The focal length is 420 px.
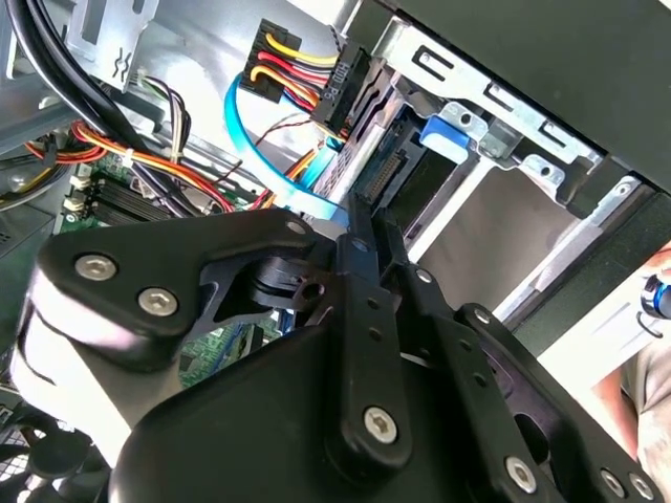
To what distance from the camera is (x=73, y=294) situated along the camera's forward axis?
0.214ft

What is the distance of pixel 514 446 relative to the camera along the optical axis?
0.235 feet

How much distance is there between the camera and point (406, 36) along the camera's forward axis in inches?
4.55

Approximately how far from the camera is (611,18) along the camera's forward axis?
0.109 m

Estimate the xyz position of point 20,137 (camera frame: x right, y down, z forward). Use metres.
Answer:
(-0.162, -0.057, 0.211)

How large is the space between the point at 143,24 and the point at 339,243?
177mm

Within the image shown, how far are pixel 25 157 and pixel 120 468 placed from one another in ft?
1.008

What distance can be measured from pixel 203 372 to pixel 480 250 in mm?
295

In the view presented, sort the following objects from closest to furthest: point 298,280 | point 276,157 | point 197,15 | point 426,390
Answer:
1. point 426,390
2. point 298,280
3. point 197,15
4. point 276,157

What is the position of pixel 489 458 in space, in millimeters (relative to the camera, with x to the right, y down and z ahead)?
(25, 34, 67)

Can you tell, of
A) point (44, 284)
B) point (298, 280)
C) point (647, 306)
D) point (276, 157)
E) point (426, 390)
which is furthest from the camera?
point (647, 306)

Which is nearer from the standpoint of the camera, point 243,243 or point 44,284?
point 44,284

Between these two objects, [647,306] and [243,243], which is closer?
[243,243]

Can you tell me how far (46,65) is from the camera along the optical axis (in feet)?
0.545

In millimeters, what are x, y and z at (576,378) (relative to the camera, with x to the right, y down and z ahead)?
(250, 134, 425)

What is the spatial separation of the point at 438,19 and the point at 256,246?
7.7cm

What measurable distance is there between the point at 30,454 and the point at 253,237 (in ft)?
1.111

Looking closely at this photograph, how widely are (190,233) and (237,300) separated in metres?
0.028

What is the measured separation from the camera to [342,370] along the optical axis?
0.073m

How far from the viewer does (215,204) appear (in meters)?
0.291

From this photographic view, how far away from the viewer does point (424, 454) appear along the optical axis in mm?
71

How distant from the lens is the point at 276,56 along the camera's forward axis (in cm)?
13.7

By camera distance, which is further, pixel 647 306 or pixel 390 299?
pixel 647 306
